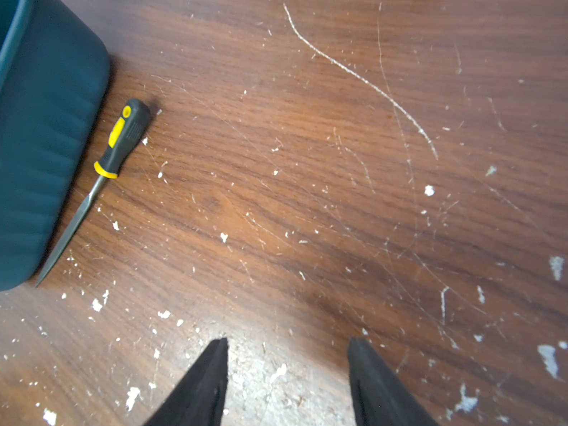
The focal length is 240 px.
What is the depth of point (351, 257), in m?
0.136
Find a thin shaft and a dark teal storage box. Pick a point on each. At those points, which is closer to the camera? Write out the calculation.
Thin shaft: pixel (81, 212), depth ~ 20.8 cm
Dark teal storage box: pixel (17, 61), depth ~ 15.8 cm
Depths: 15.8 < 20.8
Answer: dark teal storage box
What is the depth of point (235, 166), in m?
0.170
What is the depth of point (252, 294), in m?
0.150
